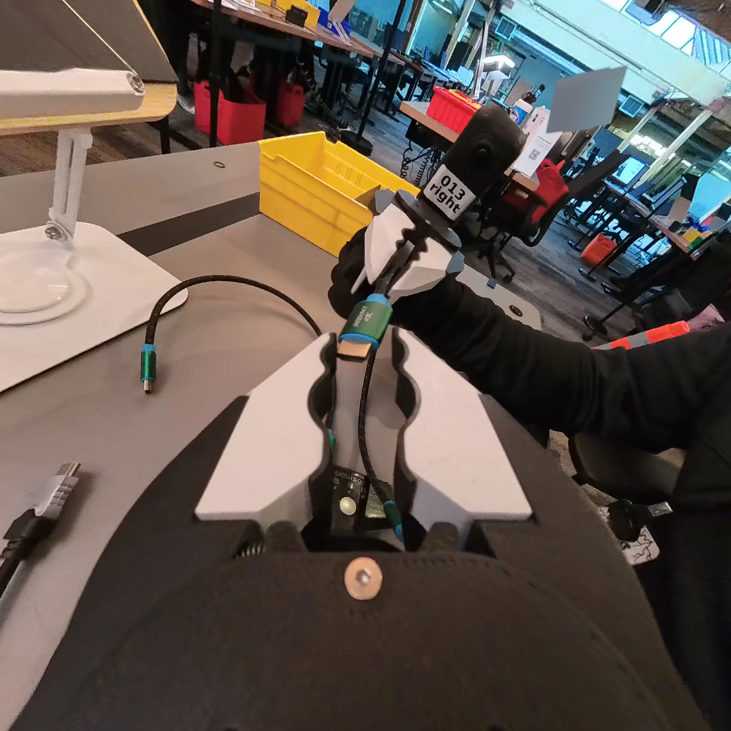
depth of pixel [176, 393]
27.8 centimeters
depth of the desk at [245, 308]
37.3 centimeters
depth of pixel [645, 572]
27.2 centimeters
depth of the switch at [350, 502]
24.8 centimeters
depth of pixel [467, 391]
9.5 centimeters
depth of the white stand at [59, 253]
31.3 centimeters
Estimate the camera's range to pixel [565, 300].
295.1 centimeters
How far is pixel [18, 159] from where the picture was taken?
134.7 centimeters
